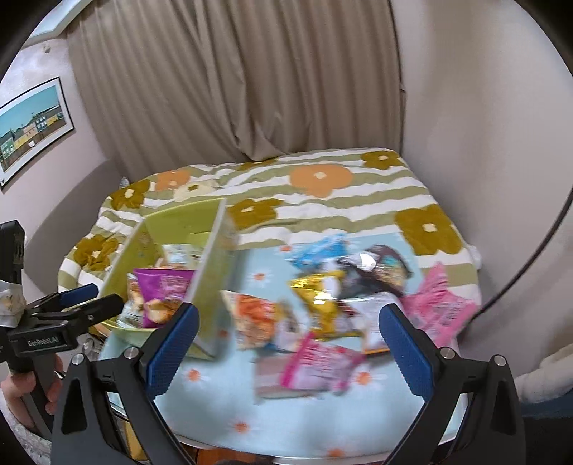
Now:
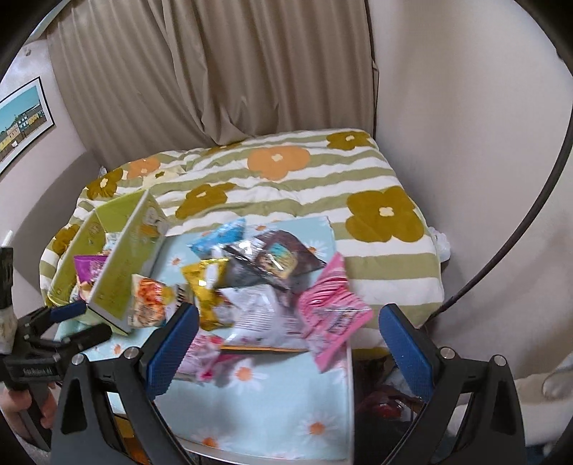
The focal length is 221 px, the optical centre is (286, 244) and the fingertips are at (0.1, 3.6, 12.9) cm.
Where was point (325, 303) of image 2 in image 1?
[438, 302]
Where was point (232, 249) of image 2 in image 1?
[346, 262]
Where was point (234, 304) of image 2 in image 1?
[359, 313]
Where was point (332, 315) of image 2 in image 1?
[446, 310]
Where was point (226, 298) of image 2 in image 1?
[349, 308]
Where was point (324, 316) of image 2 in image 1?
[440, 312]
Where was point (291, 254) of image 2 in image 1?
[401, 264]
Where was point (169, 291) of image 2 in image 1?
[278, 307]
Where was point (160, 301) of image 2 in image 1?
[272, 318]
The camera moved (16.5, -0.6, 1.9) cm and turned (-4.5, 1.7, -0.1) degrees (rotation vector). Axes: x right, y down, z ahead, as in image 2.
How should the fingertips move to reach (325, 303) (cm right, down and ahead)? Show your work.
Match in image 1: (438, 302)
Lens distortion: too large to triangulate
Depth by eye ≈ 24.5 cm
Right of the camera ≈ 4.4 cm
Down from the camera ≈ 6.8 cm
From the fingertips = (right, down, depth) − fingertips = (4.4, 6.8, 24.5) − (0.1, 3.6, 12.9) = (4.3, 3.2, 11.6) cm
Is that point where the fingertips would close? no
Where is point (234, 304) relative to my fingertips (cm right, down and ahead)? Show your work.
Match in image 1: (359, 313)
Lens distortion: too large to triangulate
Depth by eye ≈ 28.6 cm
Right of the camera ≈ -7.2 cm
Down from the camera ≈ 8.1 cm
From the fingertips = (right, down, depth) − fingertips = (-7.2, 8.1, 28.6) − (0.1, 3.6, 12.9) = (-7.3, 4.5, 15.7) cm
Is that point where the fingertips would close? no
